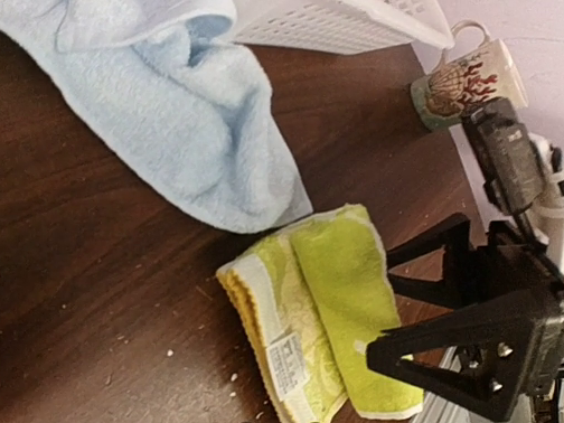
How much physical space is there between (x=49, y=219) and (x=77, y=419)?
0.091 meters

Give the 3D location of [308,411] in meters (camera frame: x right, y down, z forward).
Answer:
(0.016, 0.115, 0.196)

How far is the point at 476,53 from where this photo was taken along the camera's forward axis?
39.6cm

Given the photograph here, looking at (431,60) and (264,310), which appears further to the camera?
(431,60)

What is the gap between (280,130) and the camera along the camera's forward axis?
268 mm

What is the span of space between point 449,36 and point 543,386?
303 millimetres

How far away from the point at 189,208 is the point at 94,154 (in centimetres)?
5.7

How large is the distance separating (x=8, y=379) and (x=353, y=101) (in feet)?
1.132

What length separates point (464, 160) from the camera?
0.569 meters

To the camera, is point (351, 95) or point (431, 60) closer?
point (351, 95)

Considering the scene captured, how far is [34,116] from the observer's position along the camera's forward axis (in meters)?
0.151

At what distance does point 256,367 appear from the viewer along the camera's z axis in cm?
20.5

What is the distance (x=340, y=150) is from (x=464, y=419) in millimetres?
359

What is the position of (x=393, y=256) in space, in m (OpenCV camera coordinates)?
(0.072, 0.029, 0.235)

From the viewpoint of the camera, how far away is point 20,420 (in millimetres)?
114

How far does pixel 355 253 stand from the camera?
7.97 inches

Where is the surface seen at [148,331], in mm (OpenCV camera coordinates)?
(-65, 57, 168)

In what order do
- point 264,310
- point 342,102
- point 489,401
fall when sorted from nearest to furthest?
point 489,401 → point 264,310 → point 342,102

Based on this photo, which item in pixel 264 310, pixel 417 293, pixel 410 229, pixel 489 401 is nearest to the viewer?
pixel 489 401

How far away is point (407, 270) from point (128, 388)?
0.275 meters

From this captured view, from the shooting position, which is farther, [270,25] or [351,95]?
[351,95]

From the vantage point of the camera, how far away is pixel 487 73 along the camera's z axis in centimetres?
38.1

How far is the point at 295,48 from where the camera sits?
0.309m
